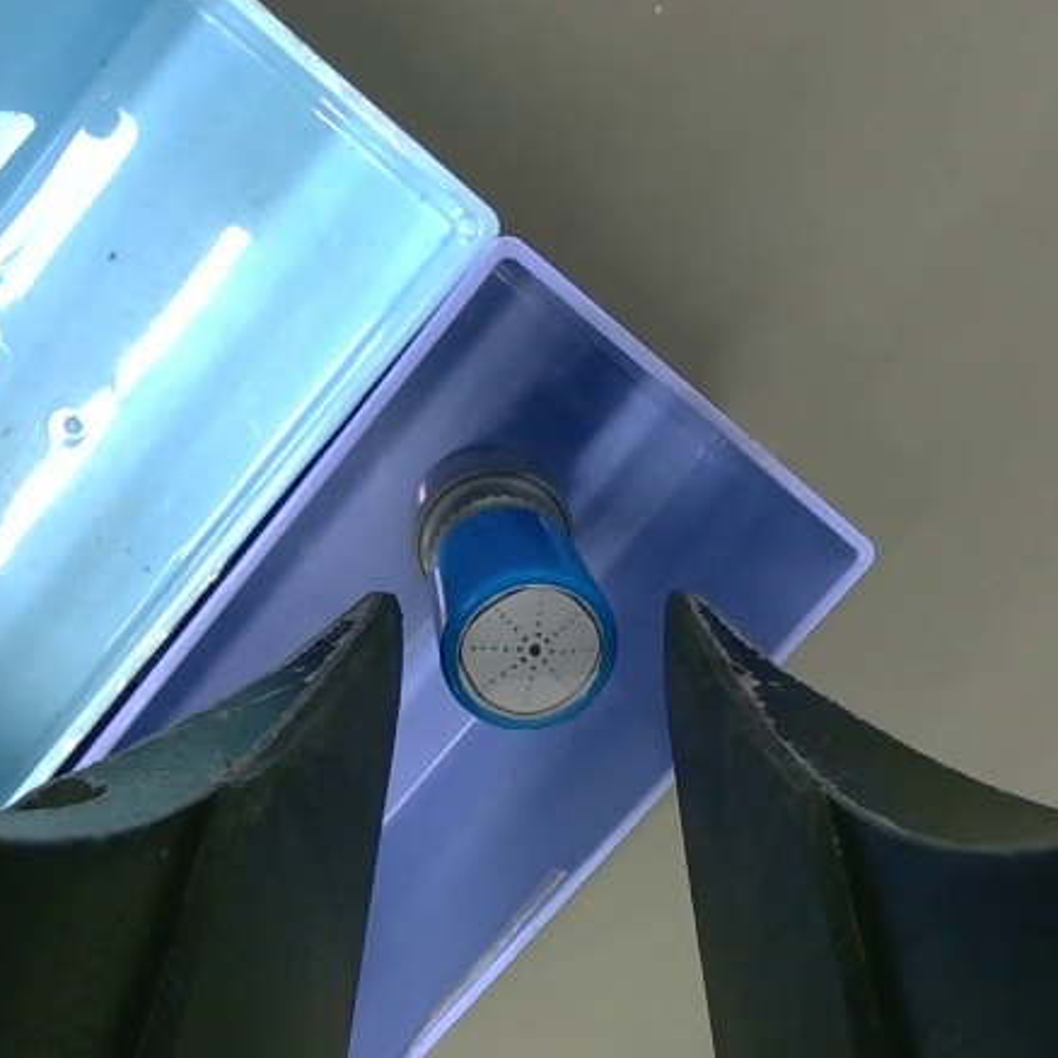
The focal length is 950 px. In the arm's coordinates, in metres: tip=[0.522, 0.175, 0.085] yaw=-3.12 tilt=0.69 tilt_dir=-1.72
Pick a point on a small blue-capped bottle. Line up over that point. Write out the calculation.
Small blue-capped bottle: pixel (520, 626)
Where the gripper would land: (531, 614)
Offset right in the picture ≈ -0.002 m
Offset up in the picture ≈ 0.000 m
Picture right, in the arm's axes = (cos(yaw), sin(yaw)) = (cos(-3.12), sin(-3.12)) = (-1.000, -0.022)
Picture up, in the arm's axes = (-sin(yaw), cos(yaw)) = (0.022, -1.000)
Move = offset right × picture right + offset up × picture up = -0.002 × (-1.000, -0.022) + 0.000 × (0.022, -1.000) = (0.002, 0.000) m
New position = tip + move = (0.522, 0.175) + (0.002, 0.000) = (0.524, 0.175) m
Length of the move = √(0.002² + 0.000²) = 0.002 m
Lined up before moving (within 0.02 m)? 0.002 < 0.02, so yes
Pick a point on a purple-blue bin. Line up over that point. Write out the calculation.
Purple-blue bin: pixel (631, 419)
Where the gripper would land: (531, 614)
Offset right in the picture ≈ 0.029 m
Offset up in the picture ≈ 0.023 m
Picture right, in the arm's axes = (cos(yaw), sin(yaw)) = (cos(-3.12), sin(-3.12)) = (-1.000, -0.022)
Picture up, in the arm's axes = (-sin(yaw), cos(yaw)) = (0.022, -1.000)
Move = offset right × picture right + offset up × picture up = 0.029 × (-1.000, -0.022) + 0.023 × (0.022, -1.000) = (-0.028, -0.024) m
New position = tip + move = (0.522, 0.175) + (-0.028, -0.024) = (0.494, 0.151) m
Length of the move = √((-0.028)² + (-0.024)²) = 0.037 m
Lined up before moving (within 0.02 m)? 0.037 ≥ 0.02, so no
